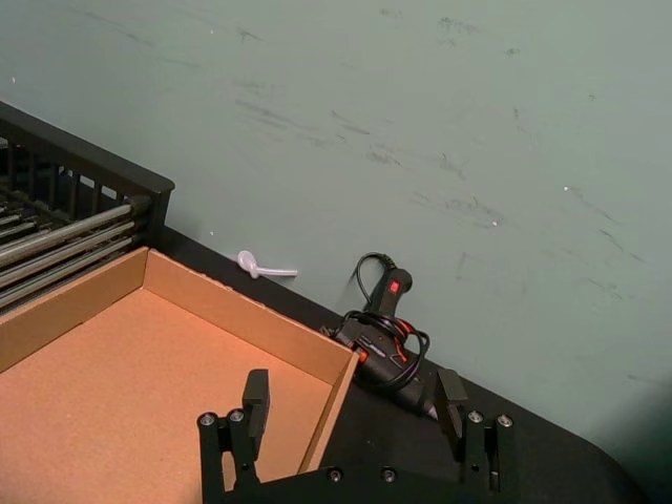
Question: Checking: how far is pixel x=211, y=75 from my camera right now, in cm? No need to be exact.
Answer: 40

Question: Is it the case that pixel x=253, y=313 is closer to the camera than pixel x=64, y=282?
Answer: no

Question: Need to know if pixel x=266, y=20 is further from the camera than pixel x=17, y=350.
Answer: yes

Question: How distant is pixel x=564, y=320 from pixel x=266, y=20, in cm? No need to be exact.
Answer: 38

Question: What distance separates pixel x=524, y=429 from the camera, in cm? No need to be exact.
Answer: 38

